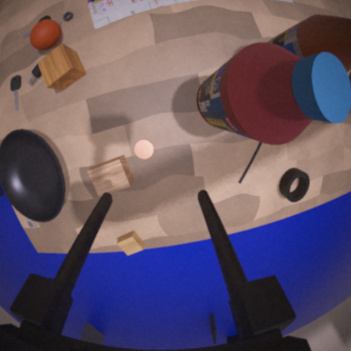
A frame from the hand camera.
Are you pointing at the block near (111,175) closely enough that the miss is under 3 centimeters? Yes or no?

No.

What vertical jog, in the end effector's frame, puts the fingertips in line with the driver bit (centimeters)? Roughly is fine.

1 centimeter up.

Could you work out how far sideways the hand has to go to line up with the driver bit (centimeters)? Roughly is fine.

12 centimeters right.

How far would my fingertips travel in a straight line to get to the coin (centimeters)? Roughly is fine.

8 centimeters.

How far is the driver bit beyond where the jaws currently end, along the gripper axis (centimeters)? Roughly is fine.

7 centimeters.

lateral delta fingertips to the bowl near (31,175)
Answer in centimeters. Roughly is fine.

19 centimeters left.

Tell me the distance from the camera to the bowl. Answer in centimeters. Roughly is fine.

22 centimeters.

